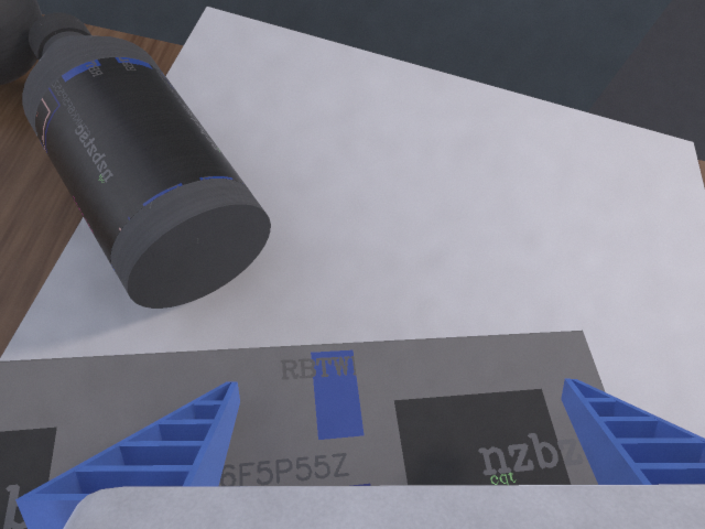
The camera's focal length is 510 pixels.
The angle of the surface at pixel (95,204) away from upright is 32°.
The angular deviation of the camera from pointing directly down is 32°.
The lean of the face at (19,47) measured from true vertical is 1°.
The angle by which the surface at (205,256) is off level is 90°.
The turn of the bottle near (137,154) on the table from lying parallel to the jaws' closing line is 54°.
